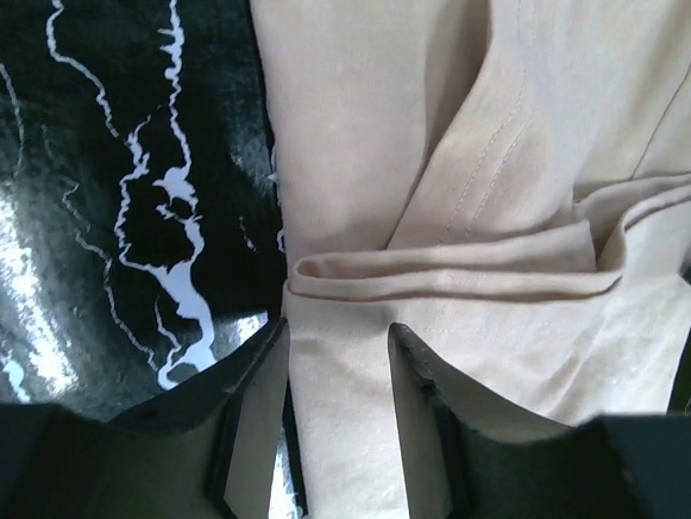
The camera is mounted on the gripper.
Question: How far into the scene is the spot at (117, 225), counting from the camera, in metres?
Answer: 0.130 m or so.

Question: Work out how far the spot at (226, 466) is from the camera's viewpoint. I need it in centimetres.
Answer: Approximately 7.0 cm.

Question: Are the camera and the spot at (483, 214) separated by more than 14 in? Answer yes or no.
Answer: No.

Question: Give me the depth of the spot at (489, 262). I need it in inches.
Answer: About 6.5 in.

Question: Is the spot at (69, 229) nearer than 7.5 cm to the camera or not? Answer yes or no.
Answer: No.

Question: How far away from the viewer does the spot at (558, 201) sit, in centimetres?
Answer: Estimated at 17.0 cm.

